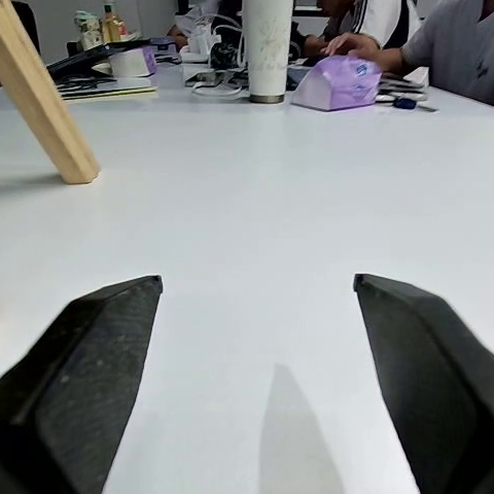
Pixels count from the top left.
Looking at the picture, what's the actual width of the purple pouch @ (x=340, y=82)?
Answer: 7.8 cm
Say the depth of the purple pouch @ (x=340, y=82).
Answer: 47.6 cm
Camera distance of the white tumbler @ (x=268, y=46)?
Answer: 48.8 cm
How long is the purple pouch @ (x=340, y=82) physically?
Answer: 12.5 cm
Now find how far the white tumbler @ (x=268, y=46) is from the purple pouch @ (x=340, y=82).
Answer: 12.7 cm
